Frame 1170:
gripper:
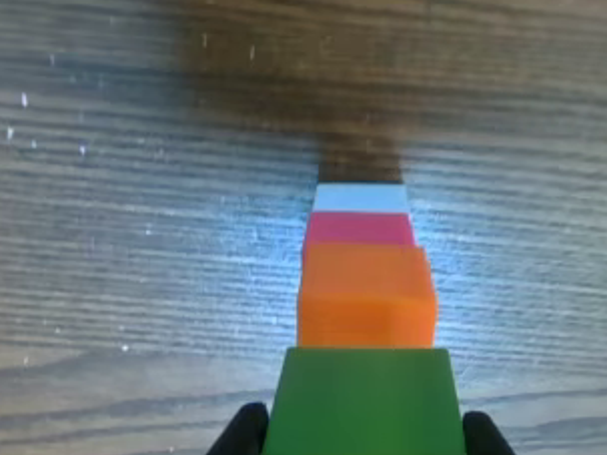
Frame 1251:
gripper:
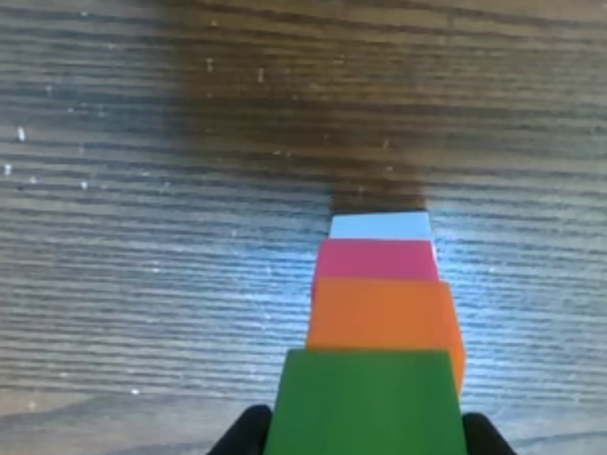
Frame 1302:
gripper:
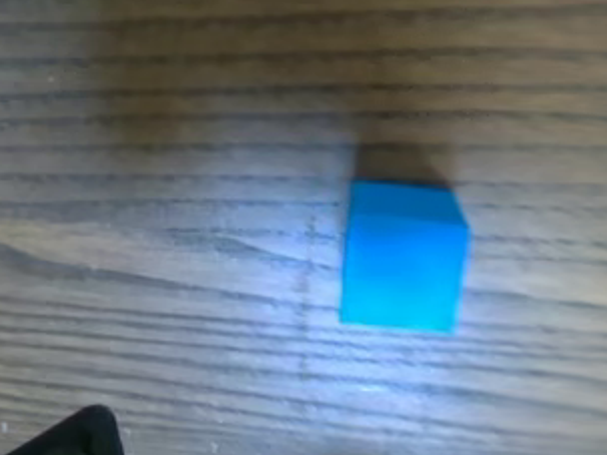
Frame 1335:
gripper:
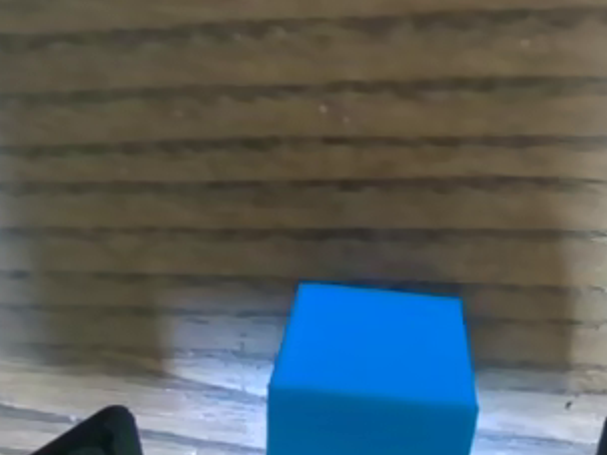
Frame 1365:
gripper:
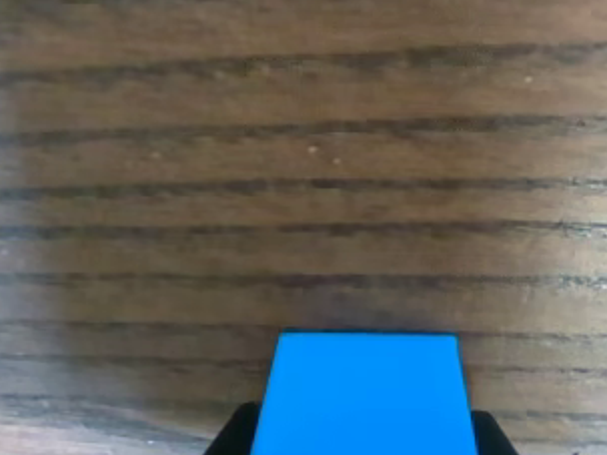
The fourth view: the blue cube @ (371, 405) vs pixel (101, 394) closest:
blue cube @ (371, 405)
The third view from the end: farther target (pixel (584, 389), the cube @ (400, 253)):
pixel (584, 389)
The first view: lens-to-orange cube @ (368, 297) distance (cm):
11.8
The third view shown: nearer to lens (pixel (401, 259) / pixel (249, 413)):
pixel (401, 259)
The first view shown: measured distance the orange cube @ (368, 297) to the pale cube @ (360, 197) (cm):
6.0
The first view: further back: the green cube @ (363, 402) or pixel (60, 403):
pixel (60, 403)
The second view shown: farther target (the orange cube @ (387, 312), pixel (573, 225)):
pixel (573, 225)
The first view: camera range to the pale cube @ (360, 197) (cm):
17.4
